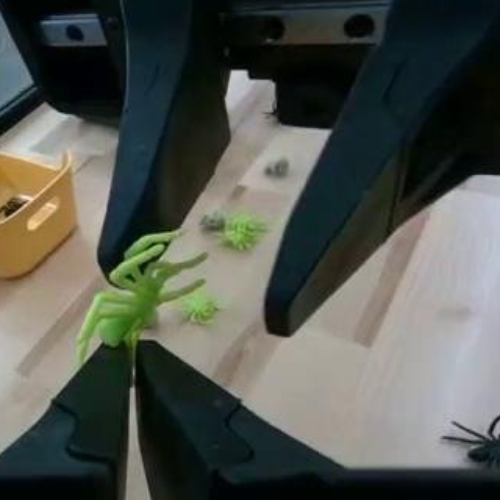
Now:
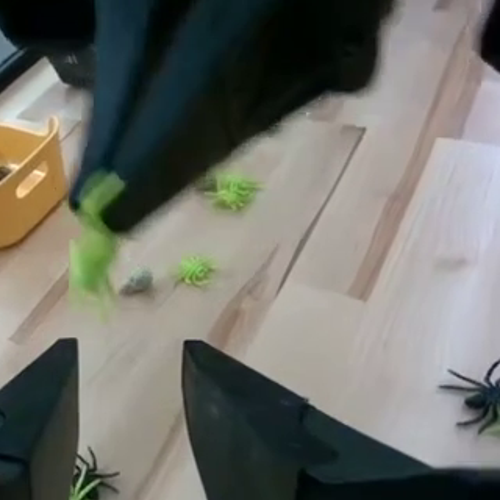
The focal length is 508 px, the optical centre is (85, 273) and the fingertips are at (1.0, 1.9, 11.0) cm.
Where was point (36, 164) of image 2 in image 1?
[49, 197]
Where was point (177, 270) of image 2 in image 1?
[183, 308]
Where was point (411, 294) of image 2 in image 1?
[414, 342]
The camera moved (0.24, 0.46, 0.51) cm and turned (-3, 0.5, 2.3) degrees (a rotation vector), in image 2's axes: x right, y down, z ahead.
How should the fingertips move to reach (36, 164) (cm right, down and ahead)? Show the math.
In image 1: (49, 197)
Lens distortion: small
Corrected for the turn = (49, 197) rotated by (3, -0.5, -2.3) degrees = (41, 171)
Disparity in y = 171 - 164 = 7 px, too small to triangulate
Depth ≈ 34.6 cm
Right of the camera = (x - centre x) × depth / focal length = (36 - 85) × 34.6 / 508 = -3.3 cm
Down from the camera = (y - centre y) × depth / focal length = (164 - 273) × 34.6 / 508 = -7.4 cm
Offset = (right, down, depth) - fingertips = (-3.3, -7.4, 34.6) - (1.0, 1.9, 11.0) = (-4.3, -9.3, 23.6) cm
Between the fingers? no
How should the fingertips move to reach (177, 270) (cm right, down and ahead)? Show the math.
In image 1: (183, 308)
Lens distortion: small
Corrected for the turn = (183, 308) rotated by (3, -0.5, -2.3) degrees = (179, 277)
Disparity in y = 277 - 270 = 7 px, too small to triangulate
Depth ≈ 31.9 cm
Right of the camera = (x - centre x) × depth / focal length = (177 - 85) × 31.9 / 508 = 5.8 cm
Down from the camera = (y - centre y) × depth / focal length = (270 - 273) × 31.9 / 508 = -0.2 cm
Offset = (right, down, depth) - fingertips = (5.8, -0.2, 31.9) - (1.0, 1.9, 11.0) = (4.8, -2.1, 20.9) cm
Between the fingers? no
